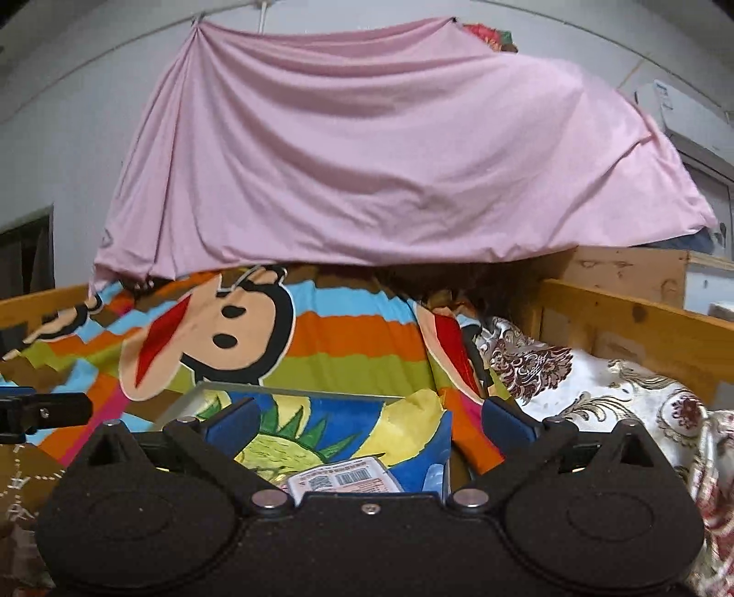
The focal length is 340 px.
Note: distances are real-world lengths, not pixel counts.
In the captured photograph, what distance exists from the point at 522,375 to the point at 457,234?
0.961ft

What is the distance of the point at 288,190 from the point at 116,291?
52.1 centimetres

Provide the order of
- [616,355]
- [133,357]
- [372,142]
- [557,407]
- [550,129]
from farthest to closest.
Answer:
[372,142], [550,129], [133,357], [616,355], [557,407]

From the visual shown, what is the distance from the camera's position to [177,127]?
828 mm

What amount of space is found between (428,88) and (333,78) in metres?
0.240

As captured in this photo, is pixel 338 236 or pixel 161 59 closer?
pixel 338 236

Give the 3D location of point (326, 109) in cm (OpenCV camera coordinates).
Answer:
(-10.5, -48.5, 69.5)

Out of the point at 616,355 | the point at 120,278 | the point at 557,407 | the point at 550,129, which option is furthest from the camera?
the point at 120,278

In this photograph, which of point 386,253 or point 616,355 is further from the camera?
point 386,253

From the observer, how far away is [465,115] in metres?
0.583

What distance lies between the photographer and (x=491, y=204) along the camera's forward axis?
23.28 inches

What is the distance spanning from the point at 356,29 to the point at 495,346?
3.695 ft

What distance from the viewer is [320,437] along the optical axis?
1.299 feet

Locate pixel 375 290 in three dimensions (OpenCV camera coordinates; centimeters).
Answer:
(0.7, -5.0, 64.9)

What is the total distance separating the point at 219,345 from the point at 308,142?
0.482 m

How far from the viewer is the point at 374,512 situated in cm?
5.3

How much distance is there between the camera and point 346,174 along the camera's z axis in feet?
2.177

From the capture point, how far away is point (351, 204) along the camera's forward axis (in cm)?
67.2

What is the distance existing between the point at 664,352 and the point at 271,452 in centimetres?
48.0

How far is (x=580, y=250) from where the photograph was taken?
0.525 meters

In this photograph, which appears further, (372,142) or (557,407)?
(372,142)

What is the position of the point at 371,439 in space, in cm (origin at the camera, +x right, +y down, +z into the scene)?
(0.0, 14.5, 38.9)

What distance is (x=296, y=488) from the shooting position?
285 millimetres
